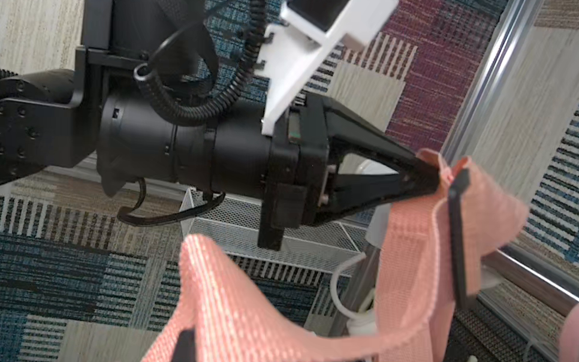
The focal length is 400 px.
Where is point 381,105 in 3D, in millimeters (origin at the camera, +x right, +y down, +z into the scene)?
(156, -130, 766)

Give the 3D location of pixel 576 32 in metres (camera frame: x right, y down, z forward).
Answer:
(0.427, -0.220, 0.710)

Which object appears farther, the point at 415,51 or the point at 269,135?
the point at 415,51

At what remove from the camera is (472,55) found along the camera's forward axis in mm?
795

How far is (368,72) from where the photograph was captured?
0.727 metres

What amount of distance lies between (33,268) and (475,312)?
73.0cm

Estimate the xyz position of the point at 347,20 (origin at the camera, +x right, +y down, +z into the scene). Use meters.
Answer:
(0.029, -0.080, 0.218)

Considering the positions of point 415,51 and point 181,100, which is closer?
point 181,100

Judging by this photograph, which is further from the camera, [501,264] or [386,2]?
[501,264]

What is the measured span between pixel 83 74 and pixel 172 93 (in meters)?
0.058

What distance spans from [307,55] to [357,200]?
9.7 cm

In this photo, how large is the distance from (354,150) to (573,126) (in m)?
0.579

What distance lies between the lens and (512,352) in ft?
2.308

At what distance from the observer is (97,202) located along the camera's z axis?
24.76 inches

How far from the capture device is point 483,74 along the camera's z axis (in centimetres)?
80.7

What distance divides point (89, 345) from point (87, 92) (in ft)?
2.124

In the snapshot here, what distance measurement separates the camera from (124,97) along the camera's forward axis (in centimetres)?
24.3

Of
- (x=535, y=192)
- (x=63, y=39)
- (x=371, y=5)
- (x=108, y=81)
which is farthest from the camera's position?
(x=535, y=192)

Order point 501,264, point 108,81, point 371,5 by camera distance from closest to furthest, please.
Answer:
point 371,5 → point 108,81 → point 501,264

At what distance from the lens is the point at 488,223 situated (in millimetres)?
285

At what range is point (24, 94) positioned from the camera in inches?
9.06

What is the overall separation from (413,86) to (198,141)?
0.606 metres

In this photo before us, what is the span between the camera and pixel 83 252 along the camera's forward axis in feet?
2.147
